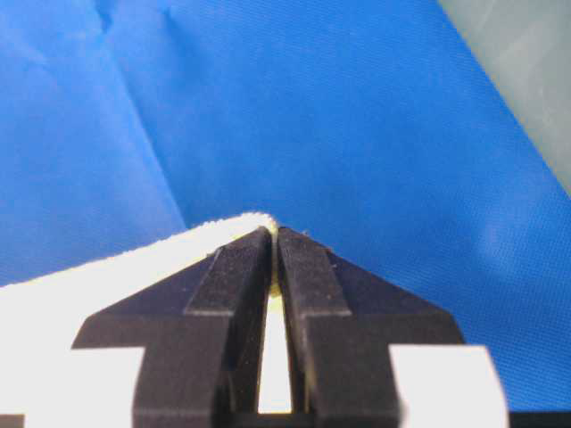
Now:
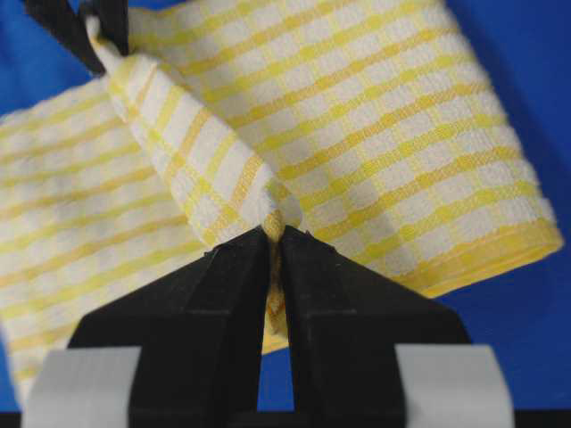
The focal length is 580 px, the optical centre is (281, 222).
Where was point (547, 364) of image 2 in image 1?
out of view
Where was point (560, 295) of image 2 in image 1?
out of view
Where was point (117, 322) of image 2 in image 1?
on the gripper
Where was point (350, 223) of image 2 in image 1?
out of view
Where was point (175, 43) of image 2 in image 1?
out of view
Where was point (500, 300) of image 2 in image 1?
out of view
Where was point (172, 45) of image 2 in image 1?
out of view
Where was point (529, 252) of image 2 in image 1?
out of view
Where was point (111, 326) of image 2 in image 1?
on the gripper
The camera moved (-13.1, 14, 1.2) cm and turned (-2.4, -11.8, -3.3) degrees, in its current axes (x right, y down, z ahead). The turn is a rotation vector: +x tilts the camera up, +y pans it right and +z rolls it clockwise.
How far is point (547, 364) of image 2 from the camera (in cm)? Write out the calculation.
Same point in image 1: out of view, so can't triangulate
Depth ≈ 18.4 cm
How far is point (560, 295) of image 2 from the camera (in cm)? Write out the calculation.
Same point in image 1: out of view, so can't triangulate
Depth ≈ 18.9 cm
